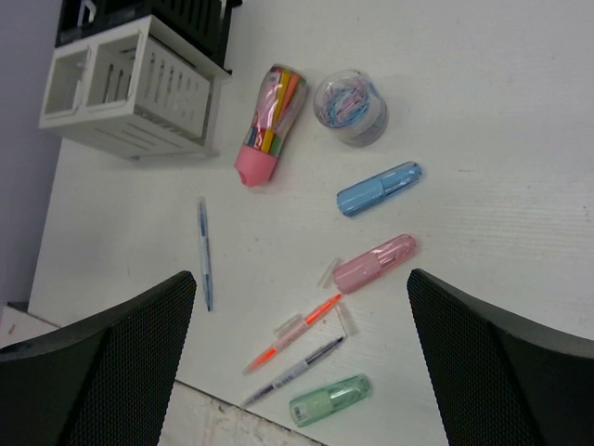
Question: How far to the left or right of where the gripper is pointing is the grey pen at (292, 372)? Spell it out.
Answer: One centimetre to the left.

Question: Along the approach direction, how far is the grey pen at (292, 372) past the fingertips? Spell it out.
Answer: Four centimetres.

